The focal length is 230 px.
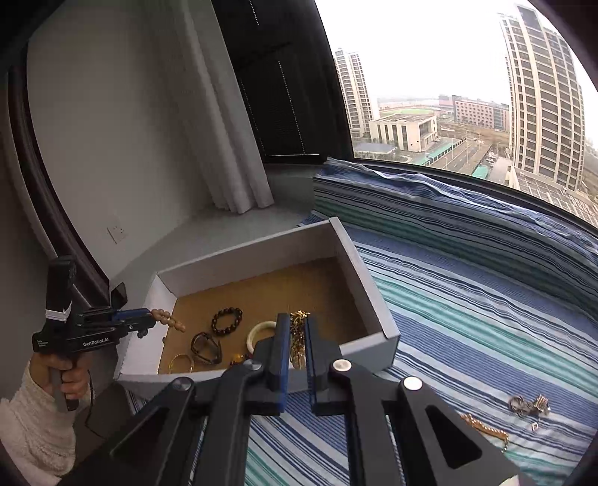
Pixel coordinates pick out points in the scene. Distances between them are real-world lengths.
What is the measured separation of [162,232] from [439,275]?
3.448 feet

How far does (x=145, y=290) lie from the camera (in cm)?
63.6

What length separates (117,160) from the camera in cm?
65.5

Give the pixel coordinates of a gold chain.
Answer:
(486, 428)

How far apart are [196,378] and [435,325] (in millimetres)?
389

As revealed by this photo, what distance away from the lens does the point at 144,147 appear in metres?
0.72

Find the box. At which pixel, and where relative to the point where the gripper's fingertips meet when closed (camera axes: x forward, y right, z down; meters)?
(370, 299), offset (0.172, 0.100, 0.022)

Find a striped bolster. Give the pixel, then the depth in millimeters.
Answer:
(430, 202), 444 millimeters

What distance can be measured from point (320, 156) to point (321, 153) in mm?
17

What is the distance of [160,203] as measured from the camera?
0.86 metres

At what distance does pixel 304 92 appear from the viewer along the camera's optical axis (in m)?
0.61

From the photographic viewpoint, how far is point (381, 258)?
1.633 ft

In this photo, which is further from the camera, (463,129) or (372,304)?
(463,129)

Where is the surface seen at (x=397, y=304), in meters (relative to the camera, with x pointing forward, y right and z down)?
(0.396, 0.190, 0.089)

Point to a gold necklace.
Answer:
(298, 337)

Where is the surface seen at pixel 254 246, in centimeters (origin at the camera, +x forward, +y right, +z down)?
(49.6, -9.3, -2.4)

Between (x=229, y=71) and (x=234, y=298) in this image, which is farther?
(x=229, y=71)

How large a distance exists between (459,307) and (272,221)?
60.3cm

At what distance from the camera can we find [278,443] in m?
0.25

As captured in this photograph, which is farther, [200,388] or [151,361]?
[151,361]

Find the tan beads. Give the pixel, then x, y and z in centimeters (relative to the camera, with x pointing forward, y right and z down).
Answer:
[168, 320], at (27.5, -17.8, 8.8)

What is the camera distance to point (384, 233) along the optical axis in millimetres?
563
